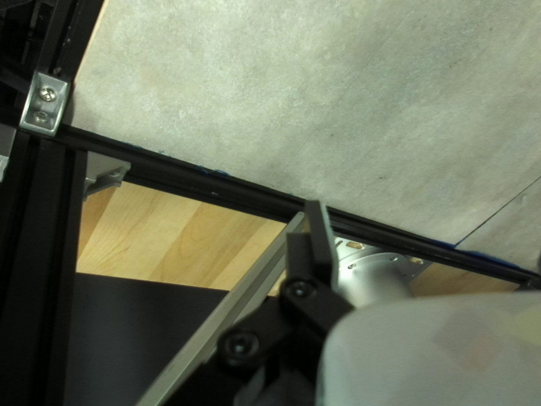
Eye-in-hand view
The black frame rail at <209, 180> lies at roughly 0.306m from the camera.
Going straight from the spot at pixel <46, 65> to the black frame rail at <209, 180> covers 0.128m.
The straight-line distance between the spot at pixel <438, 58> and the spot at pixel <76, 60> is 0.251m.
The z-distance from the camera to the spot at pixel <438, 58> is 0.303m.
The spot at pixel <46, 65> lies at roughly 0.230m from the camera.
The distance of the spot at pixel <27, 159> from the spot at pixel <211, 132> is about 0.120m.
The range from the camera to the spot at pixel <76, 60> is 0.232m.
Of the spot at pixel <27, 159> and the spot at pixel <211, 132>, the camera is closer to the spot at pixel <27, 159>.
